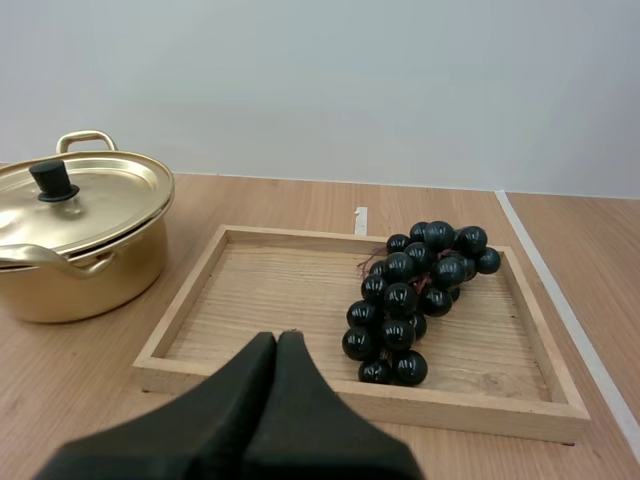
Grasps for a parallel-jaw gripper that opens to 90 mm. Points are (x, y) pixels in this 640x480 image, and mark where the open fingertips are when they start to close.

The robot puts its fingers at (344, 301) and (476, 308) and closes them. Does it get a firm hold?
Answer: Yes

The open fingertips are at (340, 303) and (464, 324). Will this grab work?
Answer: Yes

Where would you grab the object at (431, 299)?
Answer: [[371, 270], [478, 298]]

